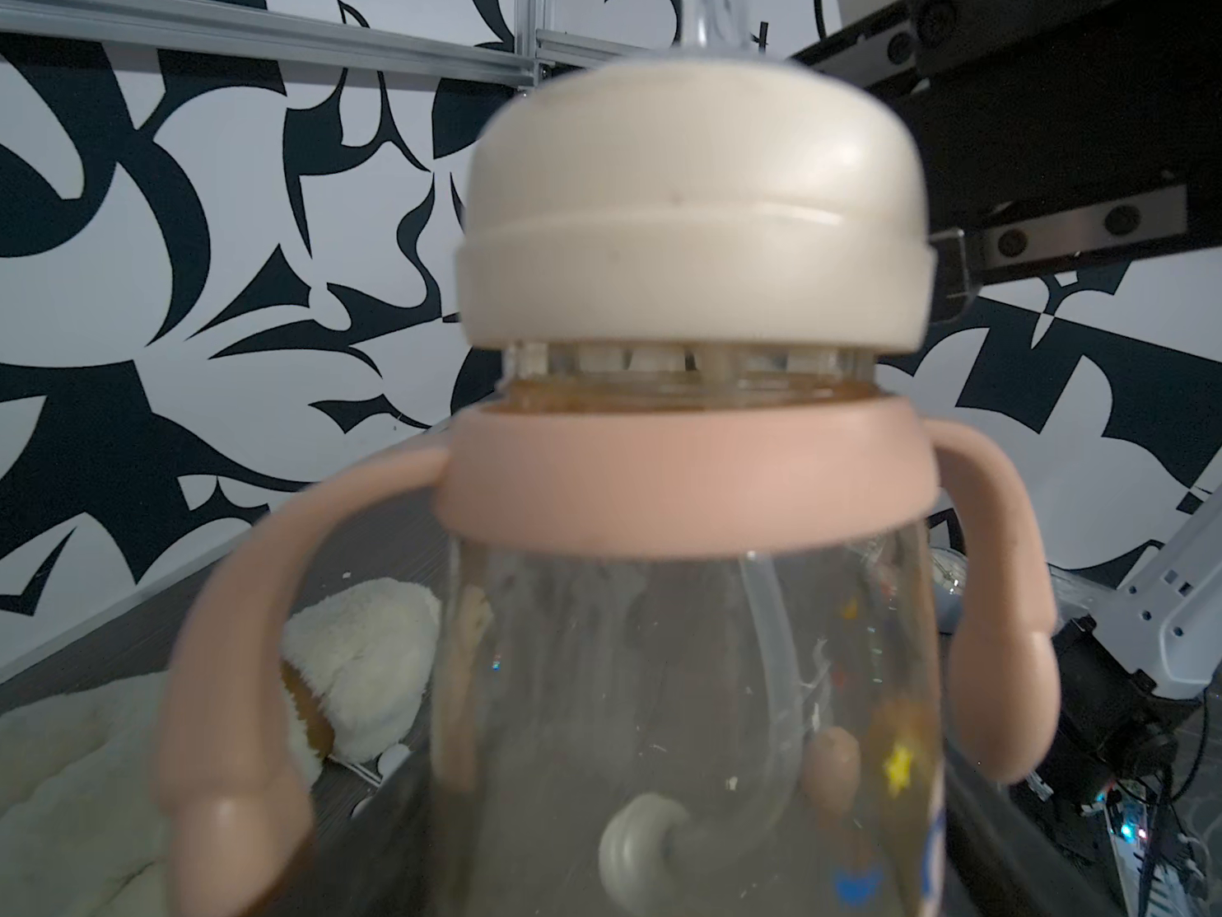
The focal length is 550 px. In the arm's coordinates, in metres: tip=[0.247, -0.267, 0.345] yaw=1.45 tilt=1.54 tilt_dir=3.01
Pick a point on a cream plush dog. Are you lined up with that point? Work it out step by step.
Cream plush dog: pixel (35, 789)
Where the gripper would land if it went straight down: (674, 749)
Gap right in the picture ≈ -0.267 m
Gap up in the picture ≈ 0.090 m, after correcting for the viewing angle (in raw pixels, the point is below the landing spot)
Picture right, in the arm's axes = (cos(yaw), sin(yaw)) = (cos(1.45), sin(1.45)) = (0.121, 0.993)
Picture up, in the arm's axes = (-sin(yaw), cos(yaw)) = (-0.993, 0.121)
Move = gap right × picture right + gap up × picture up = -0.267 × (0.121, 0.993) + 0.090 × (-0.993, 0.121) = (-0.122, -0.254) m
New position = tip + move = (0.247, -0.267) + (-0.122, -0.254) = (0.125, -0.521) m
Length of the move = √((-0.122)² + (-0.254)²) = 0.282 m
Lined up (within 0.02 m)? 0.282 ≥ 0.02, so no
